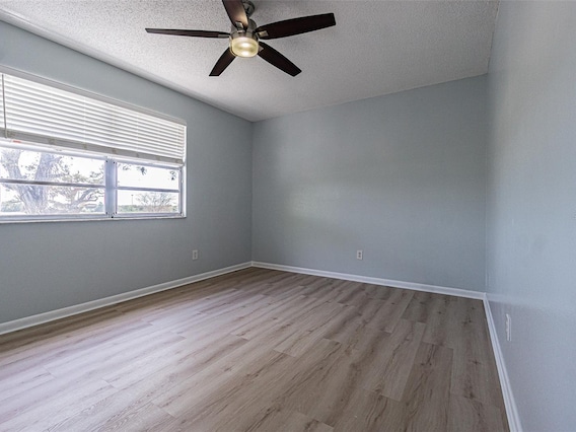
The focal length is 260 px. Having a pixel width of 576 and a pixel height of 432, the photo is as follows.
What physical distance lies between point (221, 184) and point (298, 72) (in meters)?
2.26

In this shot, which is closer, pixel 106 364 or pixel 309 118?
pixel 106 364

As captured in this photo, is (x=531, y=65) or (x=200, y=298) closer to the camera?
(x=531, y=65)

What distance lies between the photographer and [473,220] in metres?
3.10

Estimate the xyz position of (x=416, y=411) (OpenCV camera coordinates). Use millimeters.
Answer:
(684, 1043, 1376)

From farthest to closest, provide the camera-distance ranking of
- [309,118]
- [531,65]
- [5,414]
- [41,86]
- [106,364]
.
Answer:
[309,118] > [41,86] > [106,364] > [5,414] > [531,65]

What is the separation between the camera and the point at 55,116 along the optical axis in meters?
2.41

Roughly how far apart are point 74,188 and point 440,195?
4.20 metres

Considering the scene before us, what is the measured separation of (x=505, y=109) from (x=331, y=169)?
2441 millimetres

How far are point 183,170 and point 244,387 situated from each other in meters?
2.97

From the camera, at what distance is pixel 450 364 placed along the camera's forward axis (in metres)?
1.79

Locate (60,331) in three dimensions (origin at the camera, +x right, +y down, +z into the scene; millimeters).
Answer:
(-2003, 1012, 2210)

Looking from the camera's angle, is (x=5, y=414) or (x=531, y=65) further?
(x=5, y=414)

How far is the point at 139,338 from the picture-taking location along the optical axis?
6.97 ft

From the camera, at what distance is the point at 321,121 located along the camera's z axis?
4.11 meters

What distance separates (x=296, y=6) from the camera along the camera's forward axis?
2.03 metres

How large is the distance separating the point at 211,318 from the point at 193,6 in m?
2.71

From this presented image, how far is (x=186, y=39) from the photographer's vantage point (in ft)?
7.80

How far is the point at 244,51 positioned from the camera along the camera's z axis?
2.05 meters

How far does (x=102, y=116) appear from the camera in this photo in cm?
277

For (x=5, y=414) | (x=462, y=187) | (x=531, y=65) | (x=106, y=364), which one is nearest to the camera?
(x=531, y=65)

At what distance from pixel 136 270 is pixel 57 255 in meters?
0.79

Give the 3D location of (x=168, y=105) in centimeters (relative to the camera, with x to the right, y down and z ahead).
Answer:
(-160, -147, 339)
